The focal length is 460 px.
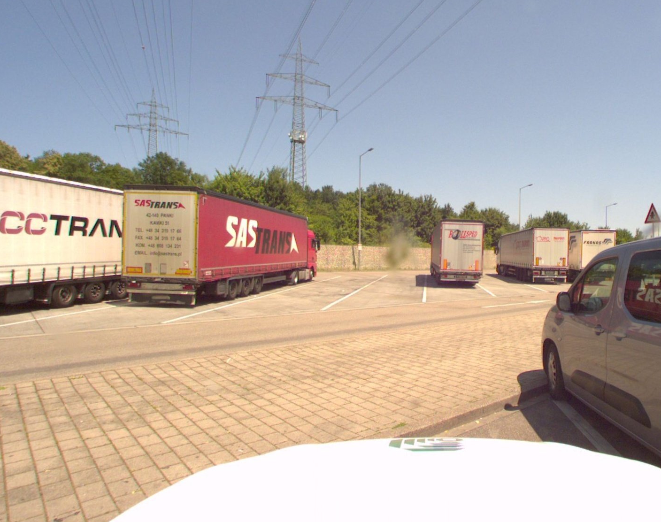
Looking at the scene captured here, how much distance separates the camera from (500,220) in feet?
220

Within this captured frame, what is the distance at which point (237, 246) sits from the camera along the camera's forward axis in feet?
63.2

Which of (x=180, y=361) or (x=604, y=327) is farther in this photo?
(x=180, y=361)

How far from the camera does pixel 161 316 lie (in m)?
14.7

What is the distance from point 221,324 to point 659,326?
36.9 ft

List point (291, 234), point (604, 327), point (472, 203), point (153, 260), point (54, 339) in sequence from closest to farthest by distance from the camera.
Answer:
1. point (604, 327)
2. point (54, 339)
3. point (153, 260)
4. point (291, 234)
5. point (472, 203)

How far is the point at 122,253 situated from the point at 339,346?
37.7 feet

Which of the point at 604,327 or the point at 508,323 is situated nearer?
the point at 604,327

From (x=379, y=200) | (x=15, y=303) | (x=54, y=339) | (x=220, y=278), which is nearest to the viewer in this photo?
(x=54, y=339)

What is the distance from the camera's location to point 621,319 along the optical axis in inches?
125

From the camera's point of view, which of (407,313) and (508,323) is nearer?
(508,323)

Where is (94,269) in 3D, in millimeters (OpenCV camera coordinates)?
(-7905, 293, 17809)

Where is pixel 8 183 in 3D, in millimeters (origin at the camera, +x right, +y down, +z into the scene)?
(-8547, -2100, 14561)

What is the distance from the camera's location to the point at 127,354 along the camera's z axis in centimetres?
846

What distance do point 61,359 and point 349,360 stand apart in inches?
188

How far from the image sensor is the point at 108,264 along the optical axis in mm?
18467

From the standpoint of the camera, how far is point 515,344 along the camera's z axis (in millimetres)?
7531

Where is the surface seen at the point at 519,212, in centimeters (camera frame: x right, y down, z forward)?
(2859, -727, 6429)

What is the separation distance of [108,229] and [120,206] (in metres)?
2.31

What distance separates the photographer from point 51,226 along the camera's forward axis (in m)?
16.0

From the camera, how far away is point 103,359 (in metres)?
8.13

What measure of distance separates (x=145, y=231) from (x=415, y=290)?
1315 cm

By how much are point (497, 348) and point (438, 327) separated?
2359mm
